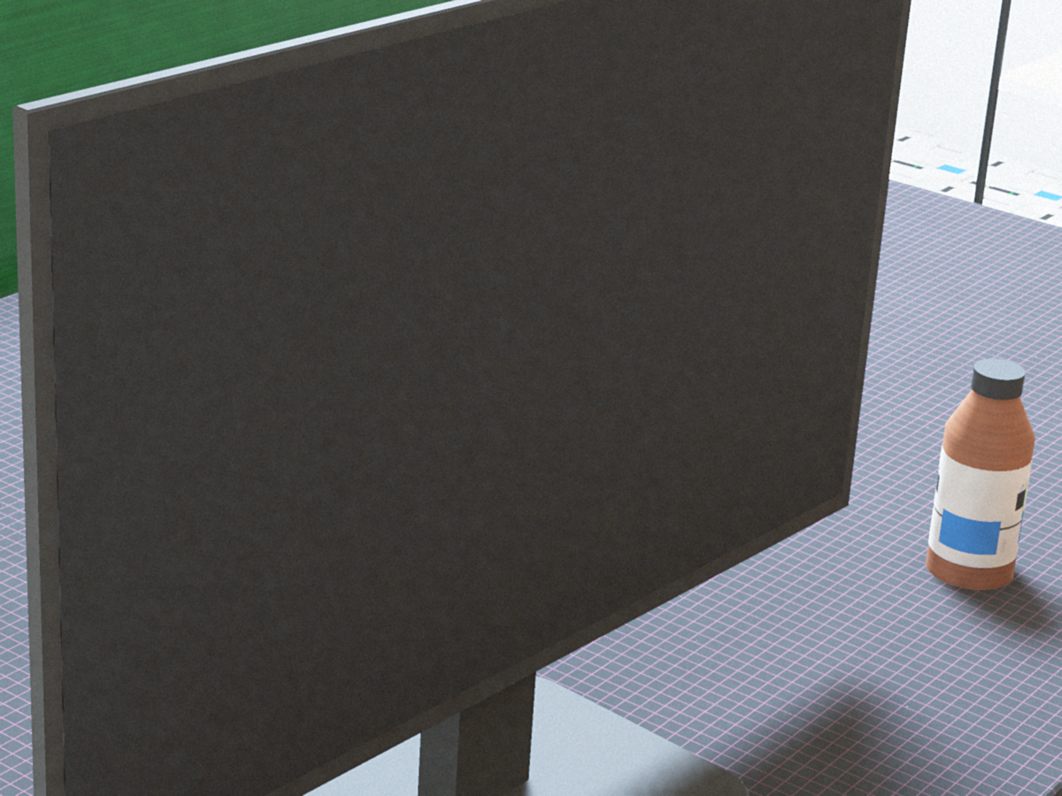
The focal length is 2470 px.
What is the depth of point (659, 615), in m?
1.427
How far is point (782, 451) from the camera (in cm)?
131.1
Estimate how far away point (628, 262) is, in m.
1.150
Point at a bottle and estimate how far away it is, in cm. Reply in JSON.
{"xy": [982, 481], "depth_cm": 144.8}
